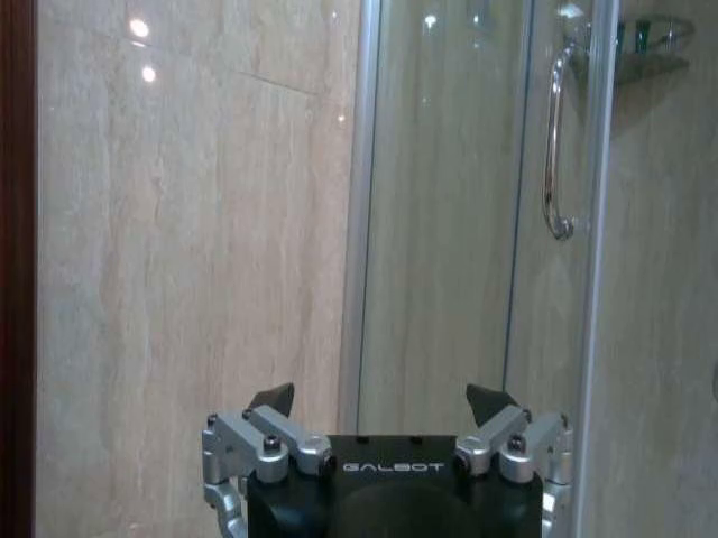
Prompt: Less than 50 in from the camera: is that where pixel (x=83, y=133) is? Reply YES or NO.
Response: YES

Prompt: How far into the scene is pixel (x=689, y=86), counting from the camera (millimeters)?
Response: ~935 mm

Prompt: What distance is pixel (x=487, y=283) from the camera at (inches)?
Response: ~19.5 in

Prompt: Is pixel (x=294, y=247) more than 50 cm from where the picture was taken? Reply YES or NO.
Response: YES

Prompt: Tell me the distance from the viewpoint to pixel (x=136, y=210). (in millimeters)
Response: ~587 mm

